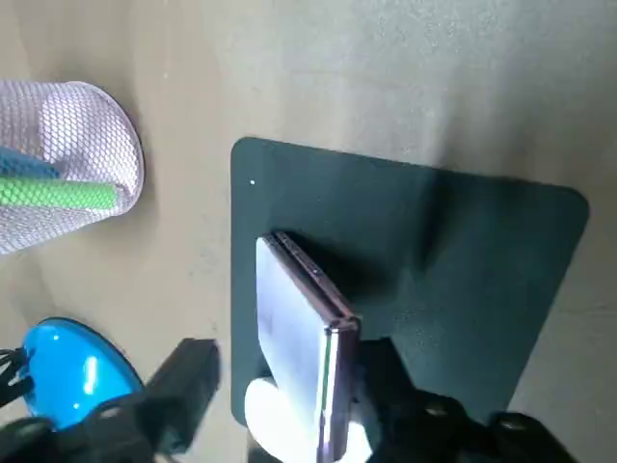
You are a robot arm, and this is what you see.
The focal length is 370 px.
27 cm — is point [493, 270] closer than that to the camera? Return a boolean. true
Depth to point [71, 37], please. approximately 20.9 cm
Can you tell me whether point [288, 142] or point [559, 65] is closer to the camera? point [559, 65]
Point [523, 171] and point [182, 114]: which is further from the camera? point [182, 114]
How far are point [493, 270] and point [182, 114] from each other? approximately 17.5 cm
